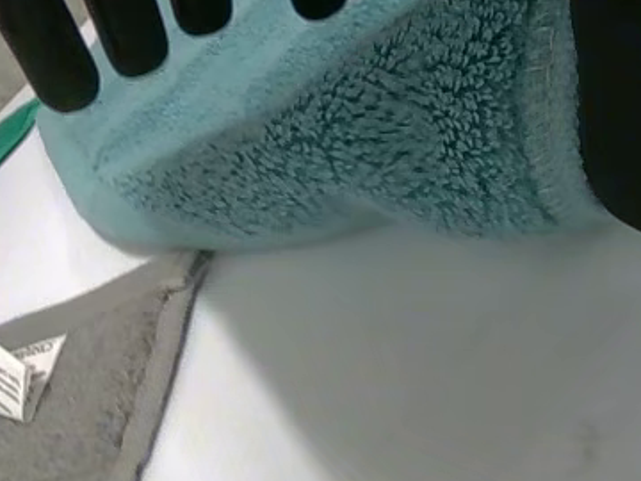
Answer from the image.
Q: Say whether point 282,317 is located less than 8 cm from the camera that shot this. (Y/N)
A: N
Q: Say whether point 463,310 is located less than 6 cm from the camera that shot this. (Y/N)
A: N
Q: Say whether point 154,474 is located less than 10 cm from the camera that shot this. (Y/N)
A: N
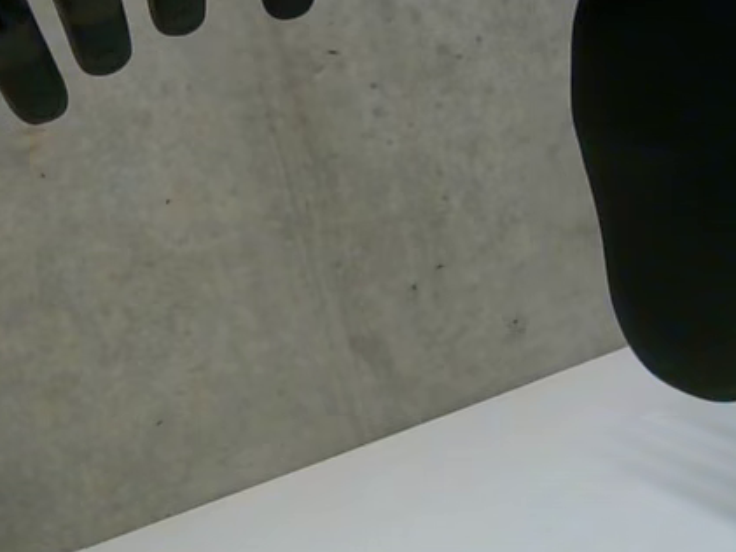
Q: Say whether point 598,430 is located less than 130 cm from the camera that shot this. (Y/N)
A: Y
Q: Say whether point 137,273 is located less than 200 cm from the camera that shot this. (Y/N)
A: Y
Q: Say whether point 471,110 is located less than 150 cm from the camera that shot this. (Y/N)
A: Y
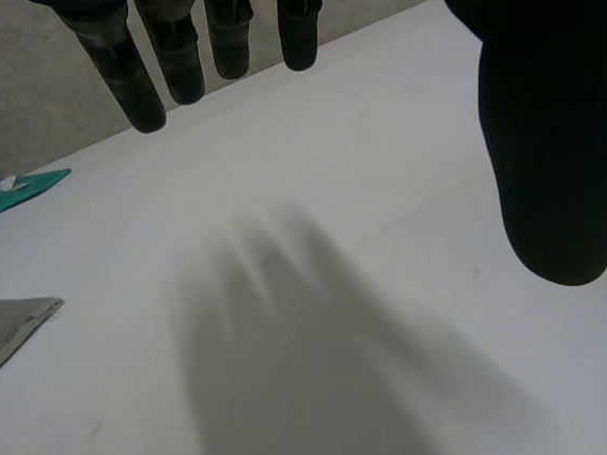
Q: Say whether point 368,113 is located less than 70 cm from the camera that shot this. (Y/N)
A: Y
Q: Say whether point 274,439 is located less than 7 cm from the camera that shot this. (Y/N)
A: N
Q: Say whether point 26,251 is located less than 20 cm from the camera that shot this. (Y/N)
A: N
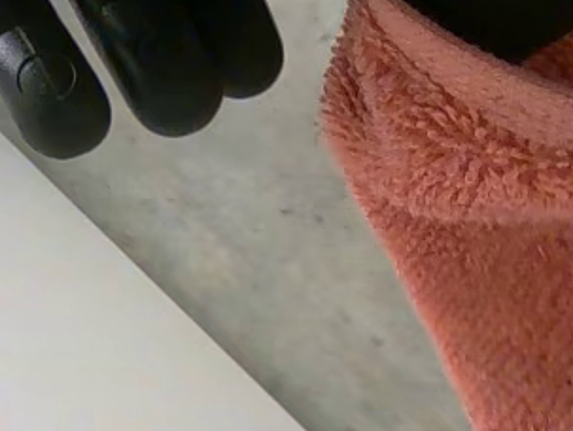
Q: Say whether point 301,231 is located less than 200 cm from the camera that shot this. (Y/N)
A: Y
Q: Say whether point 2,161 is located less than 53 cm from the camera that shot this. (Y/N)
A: N
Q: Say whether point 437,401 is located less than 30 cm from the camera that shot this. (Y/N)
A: N
